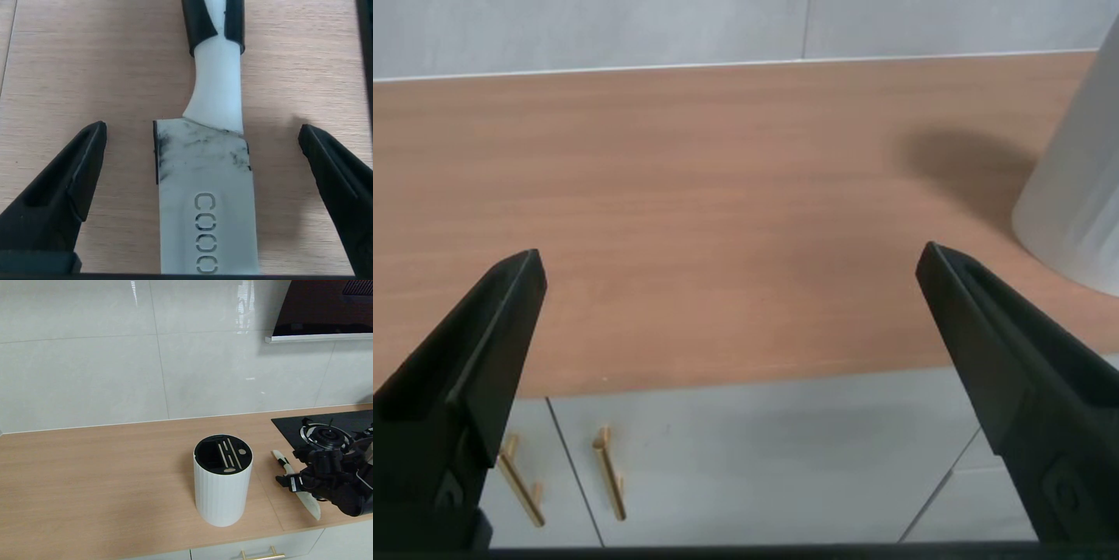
Find which of the spot at (412, 249) and the spot at (693, 173) lies farther from the camera.
The spot at (693, 173).
Which one is less deep in the scene, the spot at (635, 157) or the utensil holder at (1118, 172)?
The utensil holder at (1118, 172).
how about the spot at (536, 380), is it farther than 76 cm from the camera
No.
Estimate the distance from the camera to the spot at (1010, 173). Report lengths in centimeters.
60.0 cm.
At what distance from the camera does the spot at (663, 291) appear in centimeters?
41.9 cm.
dist the spot at (693, 173) to the utensil holder at (1118, 172) in centimeters?
37.6 cm.
Estimate the camera's range to the spot at (681, 246). Report lengths in centimeters.
46.6 cm.
Measure the straight-line distance from the spot at (536, 380) to the spot at (635, 157). Report lengths in centimeters.
31.9 cm.
